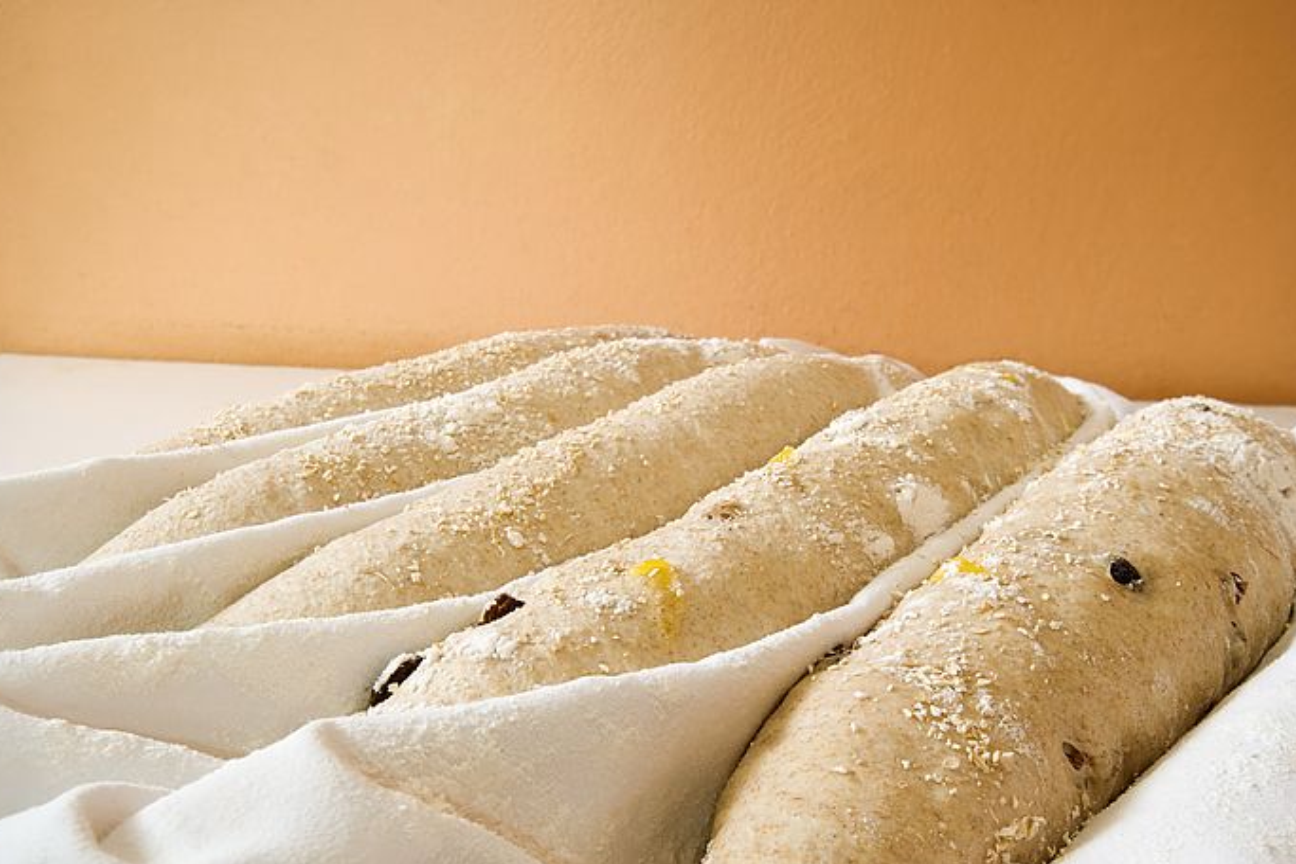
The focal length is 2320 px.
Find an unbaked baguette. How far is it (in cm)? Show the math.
Location: (764, 540)
Edges: (389, 705), (1071, 393)
Apparent size = sqrt((1071 - 389)^2 + (705 - 393)^2) = 750 px
True size: about 25.0 cm
Distance = focal length * true size / apparent size = 2320 * 25.0 / 750 = 77.3 cm
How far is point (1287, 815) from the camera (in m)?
0.641
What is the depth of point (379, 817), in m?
0.595
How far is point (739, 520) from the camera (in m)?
0.773
